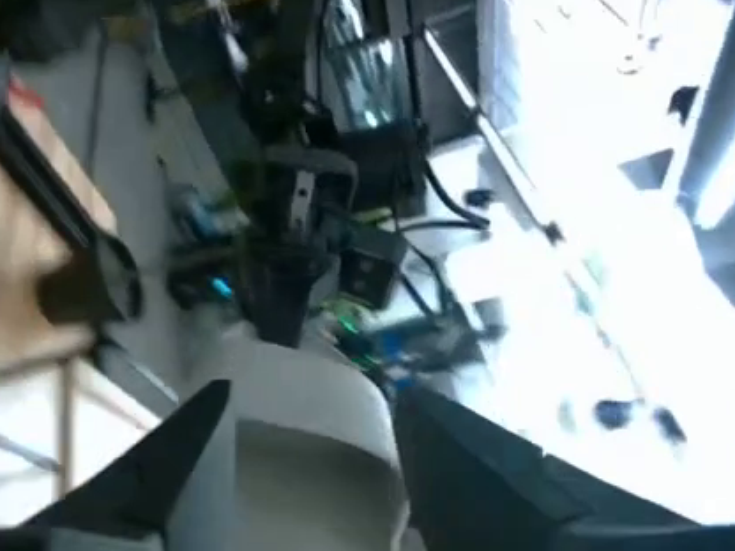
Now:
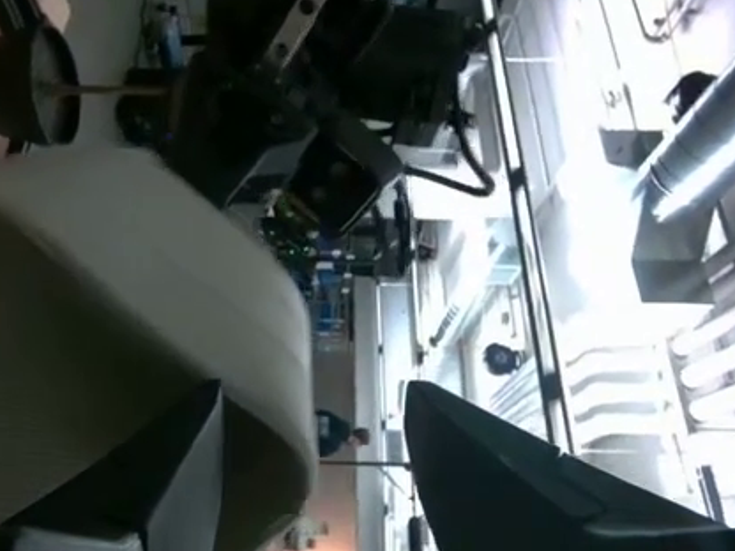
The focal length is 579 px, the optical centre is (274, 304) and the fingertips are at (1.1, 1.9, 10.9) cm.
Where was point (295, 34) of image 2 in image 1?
[302, 209]
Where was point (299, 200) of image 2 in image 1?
[347, 293]
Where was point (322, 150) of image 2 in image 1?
[349, 259]
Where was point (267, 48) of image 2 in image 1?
[289, 223]
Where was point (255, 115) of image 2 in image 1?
[298, 267]
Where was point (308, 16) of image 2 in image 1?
[306, 197]
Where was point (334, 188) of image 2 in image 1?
[369, 278]
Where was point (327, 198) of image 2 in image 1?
[366, 285]
